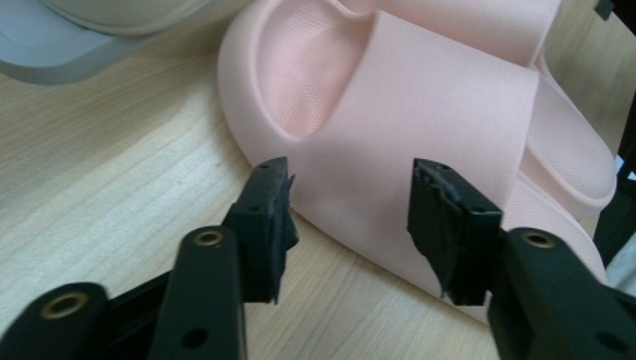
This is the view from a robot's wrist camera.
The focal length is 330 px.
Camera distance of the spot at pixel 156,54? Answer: Approx. 16.3 centimeters
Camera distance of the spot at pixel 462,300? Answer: Approx. 8.1 centimeters
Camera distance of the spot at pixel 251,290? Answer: Approx. 7.8 centimeters
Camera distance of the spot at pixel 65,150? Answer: Approx. 13.5 centimeters
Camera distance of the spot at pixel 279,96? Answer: Approx. 15.7 centimeters
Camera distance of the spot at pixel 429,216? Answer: Approx. 9.2 centimeters
